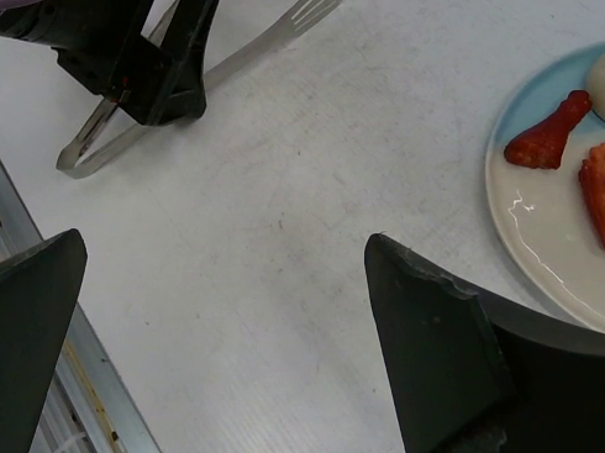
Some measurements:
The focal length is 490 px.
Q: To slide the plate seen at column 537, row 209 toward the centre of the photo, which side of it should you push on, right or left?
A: Right.
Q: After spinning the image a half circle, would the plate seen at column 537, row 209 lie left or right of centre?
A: Left.
